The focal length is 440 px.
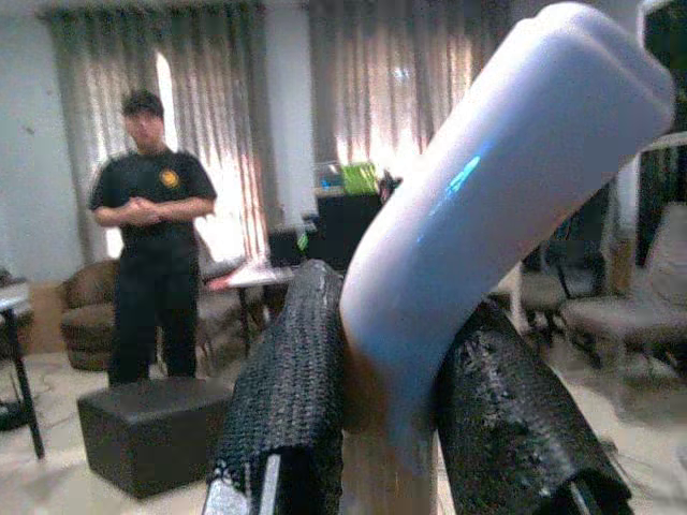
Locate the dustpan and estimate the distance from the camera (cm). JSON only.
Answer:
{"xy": [473, 216], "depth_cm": 6.5}

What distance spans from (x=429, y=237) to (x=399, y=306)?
12 mm

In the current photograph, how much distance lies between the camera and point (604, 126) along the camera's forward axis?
0.064 metres

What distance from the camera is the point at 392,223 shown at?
70mm

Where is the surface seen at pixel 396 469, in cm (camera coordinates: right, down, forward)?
(1.0, 4.1, 8.2)

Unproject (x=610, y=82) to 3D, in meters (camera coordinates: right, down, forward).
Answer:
(0.039, -0.025, 0.062)

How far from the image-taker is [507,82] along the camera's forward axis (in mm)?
65

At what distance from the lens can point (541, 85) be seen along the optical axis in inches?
2.48

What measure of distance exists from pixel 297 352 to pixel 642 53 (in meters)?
0.069

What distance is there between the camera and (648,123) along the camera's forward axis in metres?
0.065

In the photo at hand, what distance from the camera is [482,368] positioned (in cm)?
6.5

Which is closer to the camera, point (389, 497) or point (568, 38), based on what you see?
point (568, 38)

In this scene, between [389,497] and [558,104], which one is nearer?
[558,104]

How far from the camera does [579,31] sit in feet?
0.204

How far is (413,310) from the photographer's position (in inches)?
2.70

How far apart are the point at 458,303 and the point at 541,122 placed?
2.9 cm
